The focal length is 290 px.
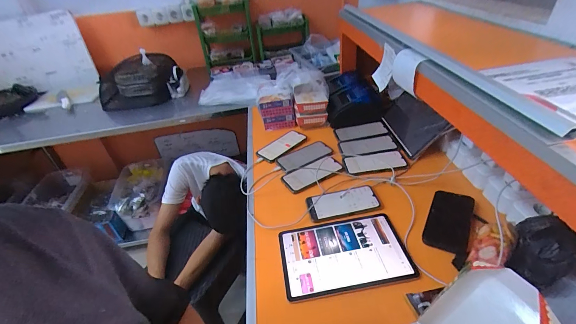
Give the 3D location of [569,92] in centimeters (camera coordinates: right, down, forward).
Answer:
(39.5, -9.8, 40.0)

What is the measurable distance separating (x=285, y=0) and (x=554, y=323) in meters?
1.422

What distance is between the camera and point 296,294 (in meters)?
0.532

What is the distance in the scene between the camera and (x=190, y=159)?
115.5cm

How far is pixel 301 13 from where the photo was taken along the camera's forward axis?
1471mm

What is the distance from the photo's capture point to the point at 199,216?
1449mm

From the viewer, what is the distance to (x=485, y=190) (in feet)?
2.210

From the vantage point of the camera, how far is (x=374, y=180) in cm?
75.3

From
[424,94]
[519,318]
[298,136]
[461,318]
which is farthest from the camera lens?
[298,136]

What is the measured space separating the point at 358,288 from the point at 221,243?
625 mm

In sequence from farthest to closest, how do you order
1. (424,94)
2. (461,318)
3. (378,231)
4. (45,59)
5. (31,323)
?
(45,59) → (378,231) → (424,94) → (461,318) → (31,323)

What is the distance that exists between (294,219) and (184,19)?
1.206 meters

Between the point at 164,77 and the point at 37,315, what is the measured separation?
4.254 feet

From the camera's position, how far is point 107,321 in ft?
0.657

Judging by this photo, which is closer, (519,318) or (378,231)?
(519,318)

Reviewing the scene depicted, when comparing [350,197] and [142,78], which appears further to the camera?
[142,78]

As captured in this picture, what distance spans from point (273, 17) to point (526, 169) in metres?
1.350

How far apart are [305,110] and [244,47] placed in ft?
2.597

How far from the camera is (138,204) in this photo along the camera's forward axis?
1503mm

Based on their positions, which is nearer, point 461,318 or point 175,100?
point 461,318

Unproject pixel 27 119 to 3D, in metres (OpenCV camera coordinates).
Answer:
(-1.252, -0.207, 1.373)

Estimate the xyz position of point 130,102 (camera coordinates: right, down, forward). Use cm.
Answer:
(-71.9, -27.4, 130.5)

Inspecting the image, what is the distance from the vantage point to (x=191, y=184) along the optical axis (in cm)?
116.6
